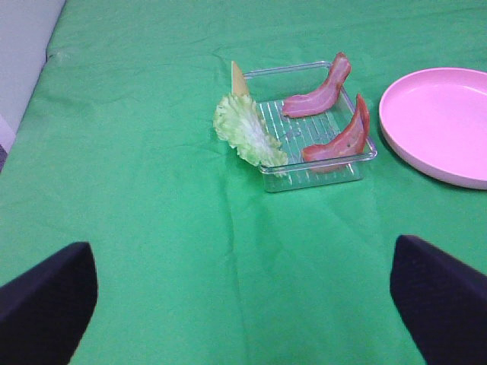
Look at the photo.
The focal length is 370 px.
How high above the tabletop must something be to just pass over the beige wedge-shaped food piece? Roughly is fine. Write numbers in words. seven centimetres
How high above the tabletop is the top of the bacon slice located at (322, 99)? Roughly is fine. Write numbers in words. eight centimetres
